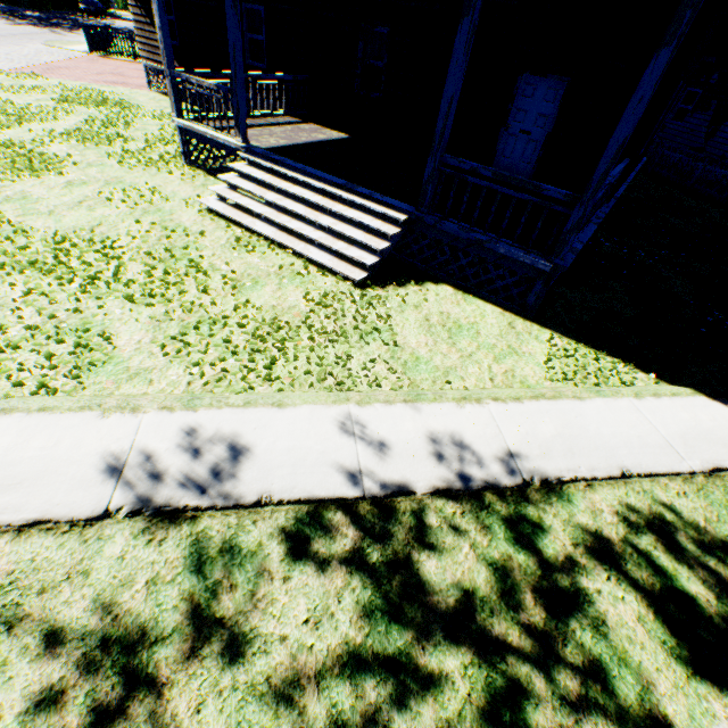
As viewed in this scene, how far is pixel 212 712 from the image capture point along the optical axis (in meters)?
2.31

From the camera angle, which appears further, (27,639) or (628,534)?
(628,534)

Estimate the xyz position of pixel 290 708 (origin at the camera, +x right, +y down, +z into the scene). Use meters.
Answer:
(-0.48, 2.25, 2.38)

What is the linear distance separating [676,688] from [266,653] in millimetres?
3059

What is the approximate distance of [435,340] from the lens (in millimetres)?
5707

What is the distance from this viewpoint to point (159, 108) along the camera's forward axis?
581 inches

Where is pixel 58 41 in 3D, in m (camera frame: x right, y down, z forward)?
(-20.60, -21.75, 24.55)

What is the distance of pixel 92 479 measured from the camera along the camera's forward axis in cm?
330

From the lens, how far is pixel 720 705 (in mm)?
2693

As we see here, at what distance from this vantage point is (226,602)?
2748 mm

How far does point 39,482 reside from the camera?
3211 mm

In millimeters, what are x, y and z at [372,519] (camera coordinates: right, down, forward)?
(79, 1438, 3371)

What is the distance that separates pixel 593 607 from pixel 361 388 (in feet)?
10.2

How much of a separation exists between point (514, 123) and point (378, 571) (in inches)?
429

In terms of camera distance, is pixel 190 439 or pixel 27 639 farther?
pixel 190 439

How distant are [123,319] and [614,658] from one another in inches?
255

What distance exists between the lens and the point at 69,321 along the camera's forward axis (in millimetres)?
4910

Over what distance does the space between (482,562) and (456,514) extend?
45 centimetres

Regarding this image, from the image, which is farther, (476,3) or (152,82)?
(152,82)

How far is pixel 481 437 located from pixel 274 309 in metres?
3.58

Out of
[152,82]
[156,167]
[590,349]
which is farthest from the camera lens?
[152,82]

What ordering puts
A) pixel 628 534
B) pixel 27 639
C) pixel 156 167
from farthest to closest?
pixel 156 167, pixel 628 534, pixel 27 639

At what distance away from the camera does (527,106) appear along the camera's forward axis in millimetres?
9102
